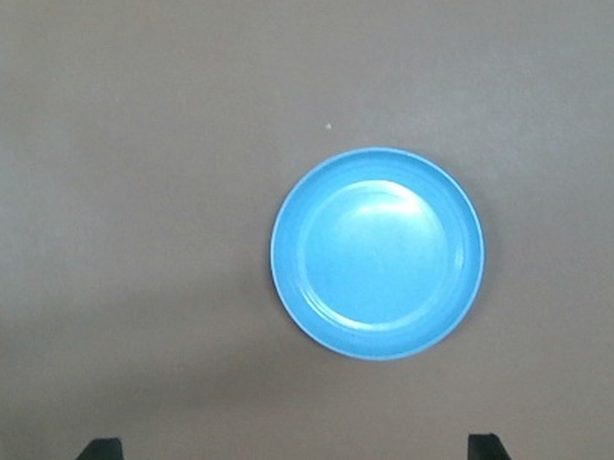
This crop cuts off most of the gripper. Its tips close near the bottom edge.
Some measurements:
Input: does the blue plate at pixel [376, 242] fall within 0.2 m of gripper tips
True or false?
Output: false
